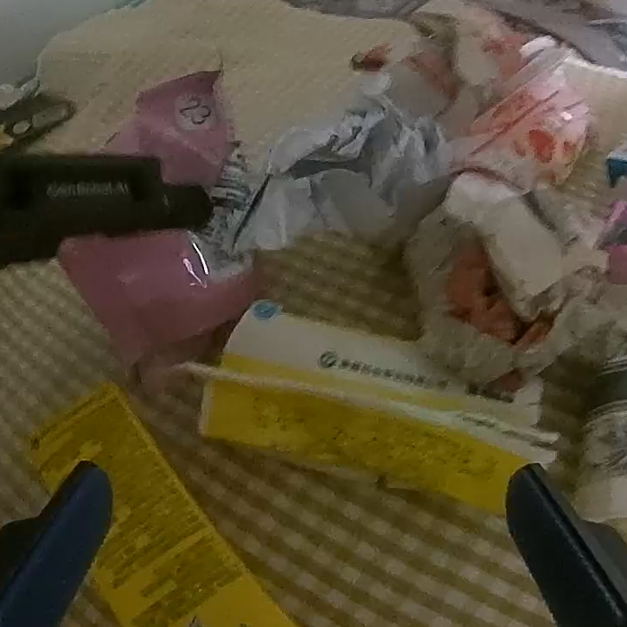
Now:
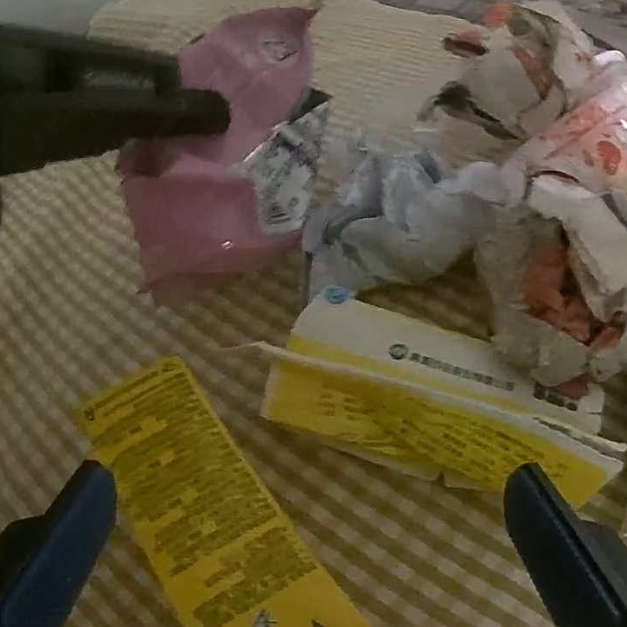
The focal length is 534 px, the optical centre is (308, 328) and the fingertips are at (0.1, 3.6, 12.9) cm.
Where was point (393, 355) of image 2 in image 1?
[322, 365]
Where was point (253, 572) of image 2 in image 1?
[184, 581]
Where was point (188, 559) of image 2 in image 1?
[126, 573]
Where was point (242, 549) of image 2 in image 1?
[174, 560]
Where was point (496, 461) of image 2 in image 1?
[425, 460]
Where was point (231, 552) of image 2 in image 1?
[163, 563]
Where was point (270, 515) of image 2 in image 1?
[197, 527]
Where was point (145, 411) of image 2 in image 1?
[83, 436]
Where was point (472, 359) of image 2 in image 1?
[403, 361]
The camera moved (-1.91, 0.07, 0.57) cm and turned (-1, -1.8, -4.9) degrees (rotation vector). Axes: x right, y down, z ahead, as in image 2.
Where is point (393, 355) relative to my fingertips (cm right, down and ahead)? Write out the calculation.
Match in image 1: (322, 365)
Lens distortion: small
Without the rotation = (322, 365) rotated by (1, 1.8, 4.9) degrees = (336, 357)
Shift in x = 336 - 393 = -57 px
Pixels from centre = 336 - 308 = 28 px
Depth = (focal length × move right - pixels from centre × move ahead) / shift = (534 × (-1.91) - 28 × 0.57) / (-57) = (-1019.94 - 15.96) / (-57) = -1035.9 / (-57) = 18.2 cm
Right of the camera = (x - centre x) × depth / focal length = (393 - 308) × 18.2 / 534 = 2.9 cm
Down from the camera = (y - centre y) × depth / focal length = (355 - 328) × 18.2 / 534 = 0.9 cm
From the fingertips = (right, down, depth) - fingertips = (2.9, 0.9, 18.2) - (0.1, 3.6, 12.9) = (2.8, -2.7, 5.3) cm
Between the fingers? no
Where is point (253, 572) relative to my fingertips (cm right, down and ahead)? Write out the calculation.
Match in image 1: (184, 581)
Lens distortion: too large to triangulate
Estimated depth ≈ 11.4 cm
Right of the camera ≈ -1.3 cm
Down from the camera ≈ 5.6 cm
From the fingertips = (right, down, depth) - fingertips = (-1.3, 5.6, 11.4) - (0.1, 3.6, 12.9) = (-1.4, 2.0, -1.5) cm
Between the fingers? maybe
